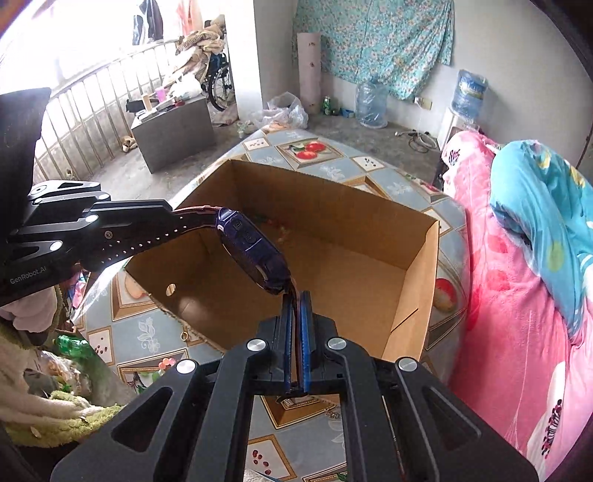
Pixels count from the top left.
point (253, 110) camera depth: 65.5 inches
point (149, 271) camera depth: 9.8 inches
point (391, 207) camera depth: 10.0 inches
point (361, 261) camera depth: 13.1 inches
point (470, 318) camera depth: 10.6 inches
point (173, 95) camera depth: 48.7 inches
